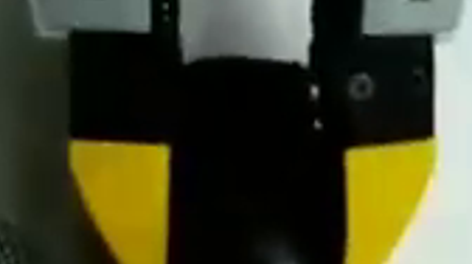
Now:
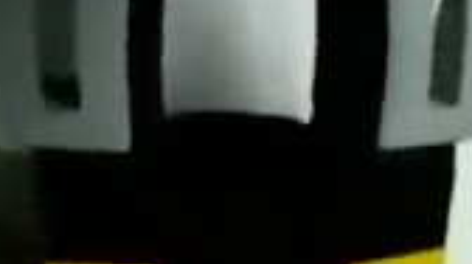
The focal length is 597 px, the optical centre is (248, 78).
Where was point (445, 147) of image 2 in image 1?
[422, 39]
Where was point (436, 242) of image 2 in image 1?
[425, 133]
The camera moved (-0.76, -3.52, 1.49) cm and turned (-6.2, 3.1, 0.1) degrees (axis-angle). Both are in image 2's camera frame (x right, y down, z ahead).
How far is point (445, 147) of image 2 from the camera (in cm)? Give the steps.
In image 1: (422, 39)
Lens distortion: too large to triangulate
Depth by eye ≈ 10.3 cm
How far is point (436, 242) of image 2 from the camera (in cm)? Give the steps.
In image 1: (425, 133)
Lens distortion: too large to triangulate
Depth by eye ≈ 10.9 cm
